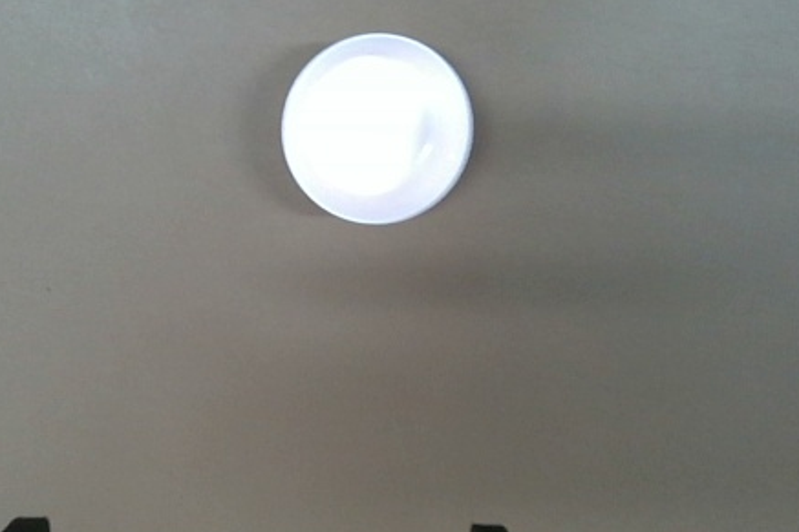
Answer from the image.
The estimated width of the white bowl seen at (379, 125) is 125 mm.
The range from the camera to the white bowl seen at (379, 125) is 486 mm.
